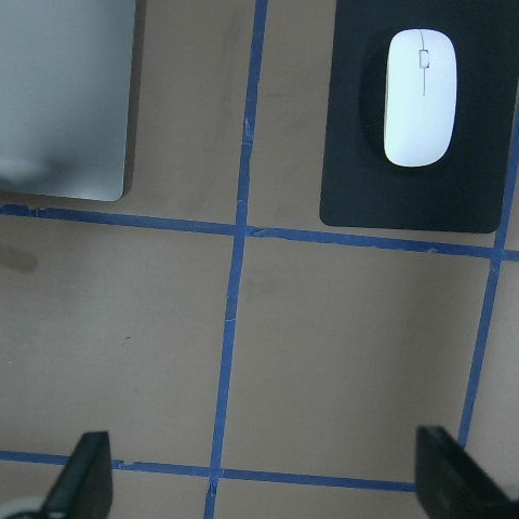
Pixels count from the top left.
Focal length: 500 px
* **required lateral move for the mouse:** right
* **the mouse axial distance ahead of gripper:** 278 mm
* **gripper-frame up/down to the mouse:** 190 mm up
